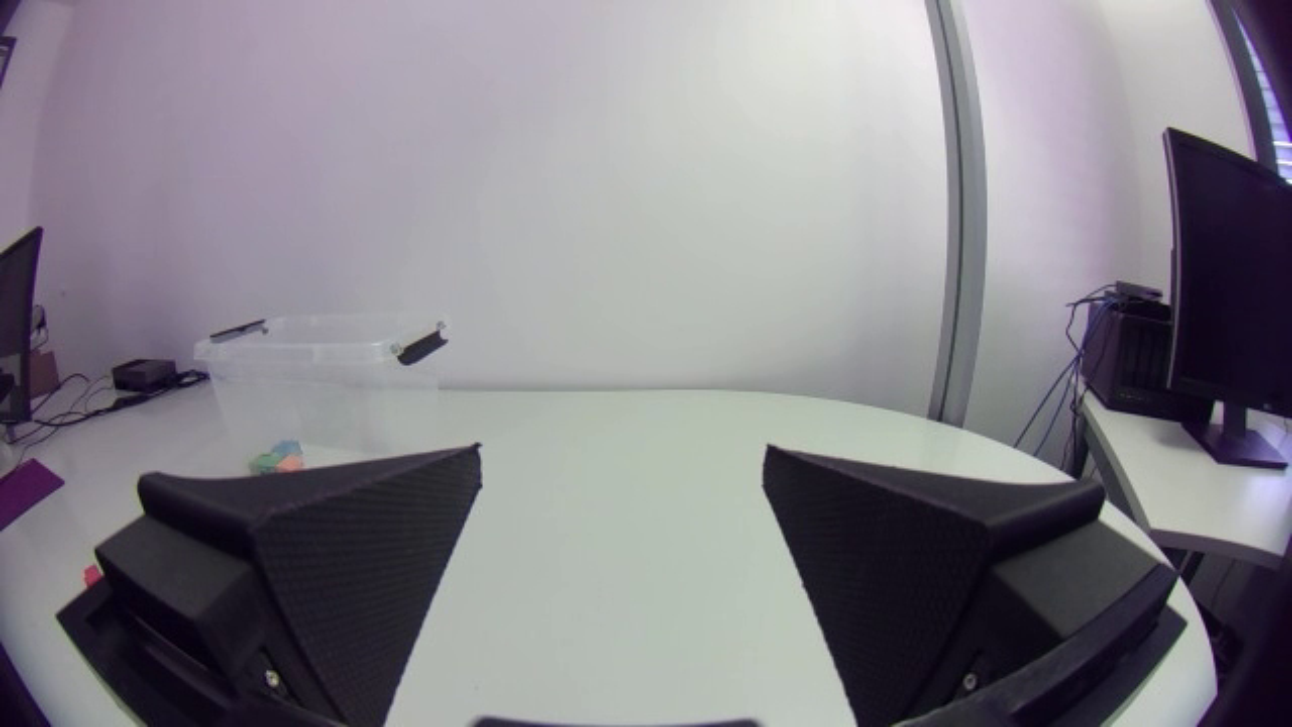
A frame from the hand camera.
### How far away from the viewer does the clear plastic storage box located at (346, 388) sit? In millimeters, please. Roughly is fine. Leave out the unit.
352

